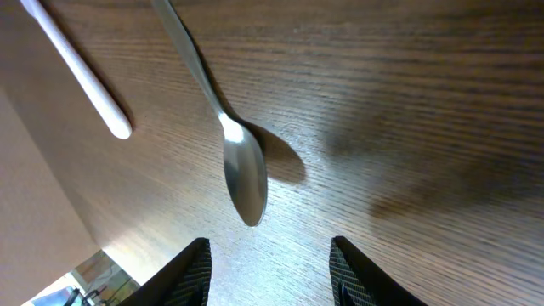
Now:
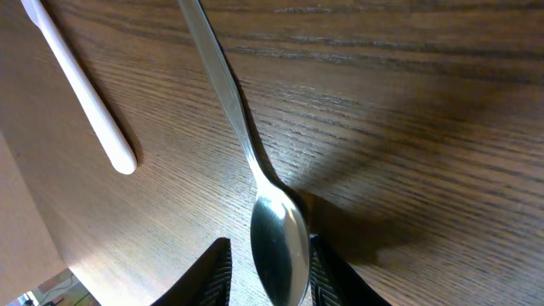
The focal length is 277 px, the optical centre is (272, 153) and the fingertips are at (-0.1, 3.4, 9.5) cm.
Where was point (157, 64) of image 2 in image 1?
[128, 31]
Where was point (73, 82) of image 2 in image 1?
[71, 65]
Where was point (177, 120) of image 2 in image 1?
[152, 79]
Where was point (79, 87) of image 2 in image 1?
[76, 68]
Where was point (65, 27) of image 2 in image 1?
[56, 13]
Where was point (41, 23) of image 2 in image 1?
[36, 13]
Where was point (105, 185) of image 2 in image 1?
[113, 157]
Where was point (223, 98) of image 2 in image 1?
[180, 49]
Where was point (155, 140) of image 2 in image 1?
[141, 103]
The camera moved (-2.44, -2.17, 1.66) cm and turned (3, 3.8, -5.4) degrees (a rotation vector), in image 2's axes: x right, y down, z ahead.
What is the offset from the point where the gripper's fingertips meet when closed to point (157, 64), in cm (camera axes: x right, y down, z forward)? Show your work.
In image 1: (128, 31)
Lens distortion: small
Without the rotation = (128, 31) rotated by (-3, -3.8, 5.4) degrees = (119, 30)
Disparity in x = 119 - 157 = -38 px
Pixels from centre = 119 - 272 = -153 px
Depth = (focal length * move right - pixels from centre * move ahead) / disparity = (277 * (-2.44) - (-153) * 1.66) / (-38) = (-675.88 - (-253.98)) / (-38) = -421.9 / (-38) = 11.1 cm
Right of the camera = (x - centre x) * depth / focal length = (157 - 272) * 11.1 / 277 = -4.6 cm
Down from the camera = (y - centre y) * depth / focal length = (64 - 153) * 11.1 / 277 = -3.6 cm
From the fingertips = (right, down, depth) - fingertips = (-4.6, -3.6, 11.1) - (-0.1, 3.4, 9.5) = (-4.5, -7.0, 1.6) cm
Between the fingers? no
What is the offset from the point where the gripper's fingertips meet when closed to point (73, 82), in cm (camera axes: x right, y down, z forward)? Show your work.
In image 1: (71, 65)
Lens distortion: small, but there's too little parallax to triangulate reliably
Depth ~ 15.0 cm
Right of the camera = (x - centre x) * depth / focal length = (73 - 272) * 15.0 / 277 = -10.8 cm
Down from the camera = (y - centre y) * depth / focal length = (82 - 153) * 15.0 / 277 = -3.8 cm
From the fingertips = (right, down, depth) - fingertips = (-10.8, -3.8, 15.0) - (-0.1, 3.4, 9.5) = (-10.7, -7.2, 5.5) cm
Between the fingers? no
